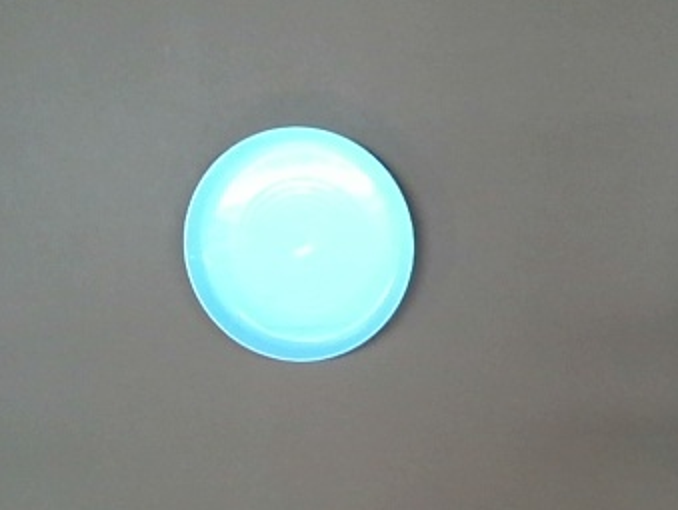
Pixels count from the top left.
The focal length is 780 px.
1. The blue plate at <299, 241> is how far from the camera? Write 'skip' for anything that's not in the picture.
0.642 m
